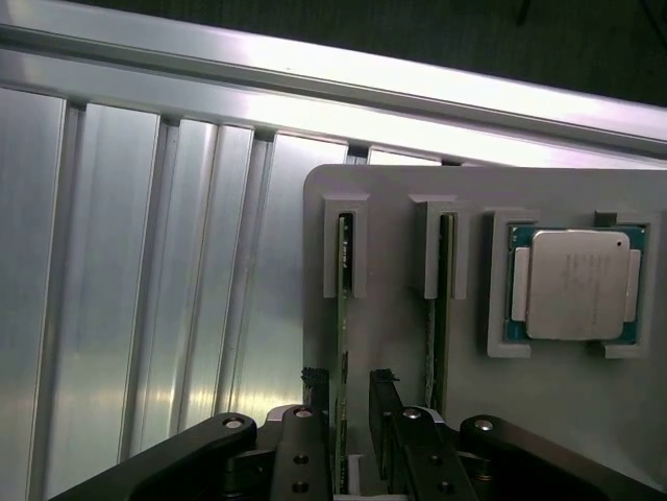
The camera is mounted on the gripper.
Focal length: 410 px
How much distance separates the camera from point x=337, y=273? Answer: 14.9 centimetres
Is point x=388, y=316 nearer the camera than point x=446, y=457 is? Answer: no
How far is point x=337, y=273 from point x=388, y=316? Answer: 3.5 centimetres
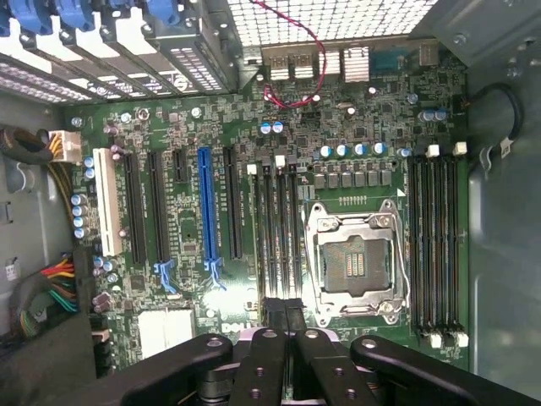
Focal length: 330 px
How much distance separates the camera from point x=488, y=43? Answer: 18.1 centimetres
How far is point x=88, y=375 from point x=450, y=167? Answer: 32.6 centimetres
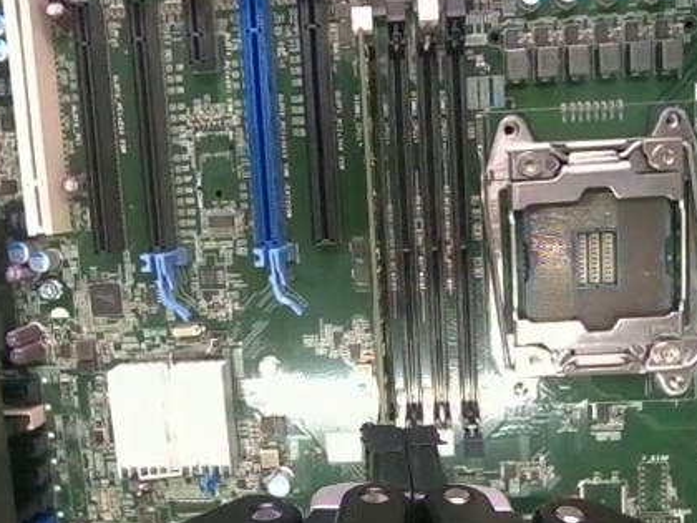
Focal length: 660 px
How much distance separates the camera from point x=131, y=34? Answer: 23.1 centimetres
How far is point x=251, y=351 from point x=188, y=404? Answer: 3.0 centimetres
